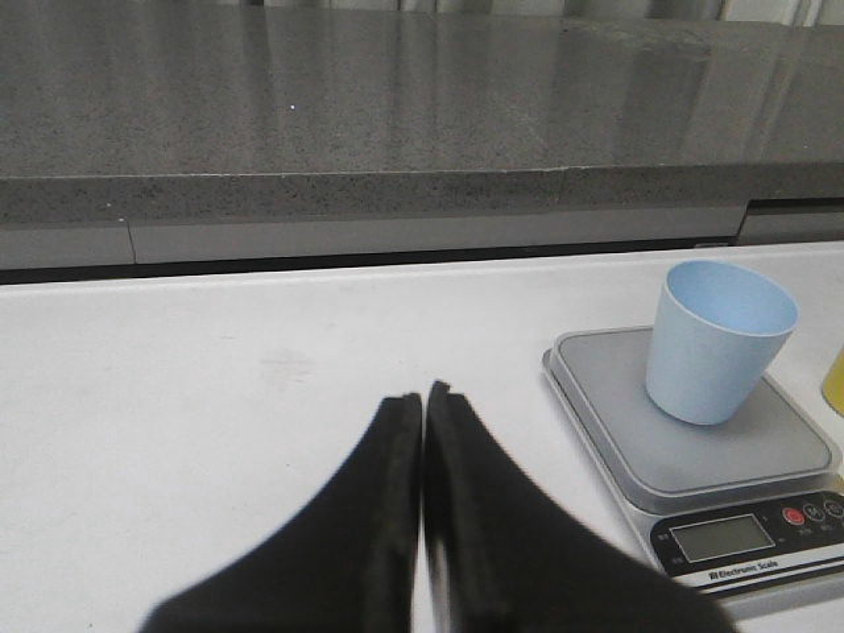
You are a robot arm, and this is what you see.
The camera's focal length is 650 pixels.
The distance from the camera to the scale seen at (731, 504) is 38.1 cm.
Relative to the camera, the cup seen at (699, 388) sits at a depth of 38.7 cm.
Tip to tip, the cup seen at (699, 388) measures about 10.1 cm.
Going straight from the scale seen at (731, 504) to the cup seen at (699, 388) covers 6.9 cm.
